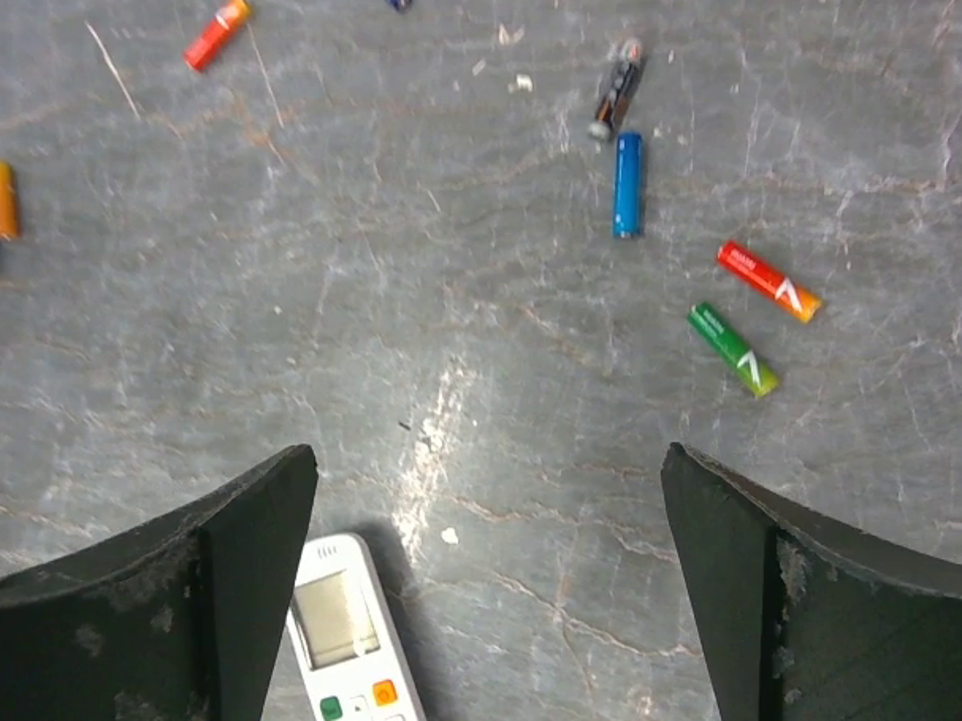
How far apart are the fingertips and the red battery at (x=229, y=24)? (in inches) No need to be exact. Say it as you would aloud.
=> Eleven inches.
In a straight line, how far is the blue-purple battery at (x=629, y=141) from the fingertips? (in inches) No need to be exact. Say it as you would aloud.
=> Seven inches.
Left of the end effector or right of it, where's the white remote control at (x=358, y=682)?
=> Left.
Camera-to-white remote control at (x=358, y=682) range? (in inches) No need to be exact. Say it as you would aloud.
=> Ten inches.
